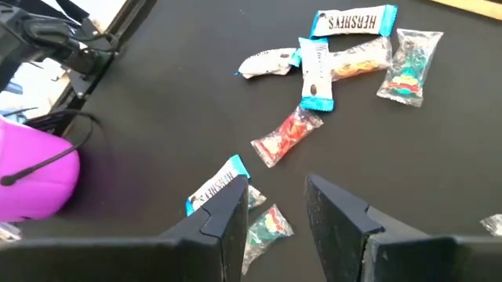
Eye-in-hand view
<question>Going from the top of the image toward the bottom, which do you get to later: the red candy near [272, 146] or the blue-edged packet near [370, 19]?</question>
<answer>the red candy</answer>
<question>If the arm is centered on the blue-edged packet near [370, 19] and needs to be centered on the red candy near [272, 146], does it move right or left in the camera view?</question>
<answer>left</answer>
